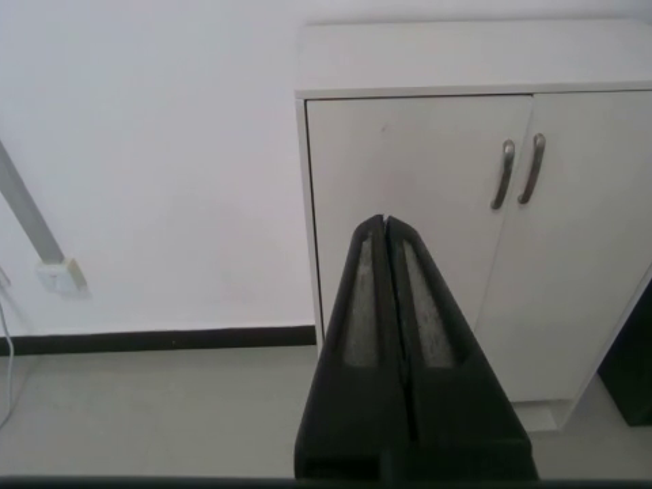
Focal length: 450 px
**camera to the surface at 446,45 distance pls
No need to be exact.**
Roughly 58cm.

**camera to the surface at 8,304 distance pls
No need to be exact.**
Roughly 107cm.

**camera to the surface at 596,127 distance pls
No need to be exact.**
Roughly 49cm.

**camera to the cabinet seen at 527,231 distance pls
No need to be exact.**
Roughly 59cm.

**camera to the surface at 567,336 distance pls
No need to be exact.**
Roughly 73cm.

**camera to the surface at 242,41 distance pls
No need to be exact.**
Roughly 71cm.

